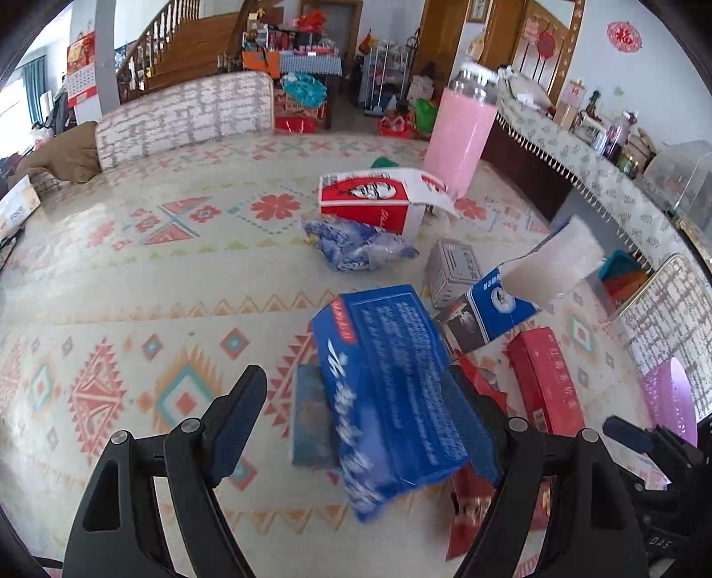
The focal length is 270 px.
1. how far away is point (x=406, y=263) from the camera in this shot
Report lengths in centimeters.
About 25.2cm
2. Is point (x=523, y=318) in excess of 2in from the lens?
Yes
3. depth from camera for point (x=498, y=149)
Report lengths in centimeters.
About 118.4cm
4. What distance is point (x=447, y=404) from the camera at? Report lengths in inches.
About 4.0in
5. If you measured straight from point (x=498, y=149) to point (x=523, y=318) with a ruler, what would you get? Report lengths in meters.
About 1.507m
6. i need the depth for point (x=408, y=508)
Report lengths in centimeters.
About 12.7cm
